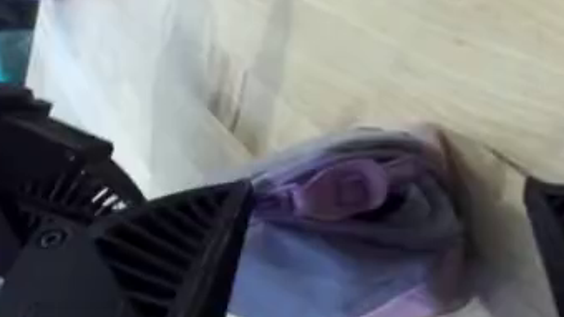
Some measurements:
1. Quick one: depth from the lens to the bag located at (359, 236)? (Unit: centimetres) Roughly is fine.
22 cm.
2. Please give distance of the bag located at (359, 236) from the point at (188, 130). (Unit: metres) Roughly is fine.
0.29 m.
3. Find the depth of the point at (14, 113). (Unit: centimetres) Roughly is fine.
37 cm.
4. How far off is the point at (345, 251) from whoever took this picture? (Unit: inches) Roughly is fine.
9 in.
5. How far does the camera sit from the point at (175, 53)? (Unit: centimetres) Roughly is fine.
51 cm.
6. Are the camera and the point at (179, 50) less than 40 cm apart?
No.
